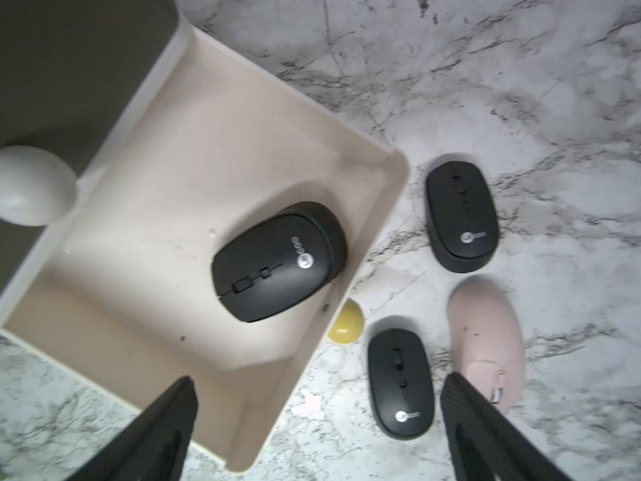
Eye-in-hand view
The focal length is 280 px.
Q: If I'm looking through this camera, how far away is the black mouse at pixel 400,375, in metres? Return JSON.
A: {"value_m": 0.250}
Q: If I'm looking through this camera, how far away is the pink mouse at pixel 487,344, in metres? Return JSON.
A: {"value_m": 0.238}
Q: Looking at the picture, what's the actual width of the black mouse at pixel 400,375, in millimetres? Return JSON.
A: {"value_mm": 56}
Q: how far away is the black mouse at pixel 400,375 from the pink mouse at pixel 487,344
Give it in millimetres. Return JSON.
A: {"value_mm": 79}
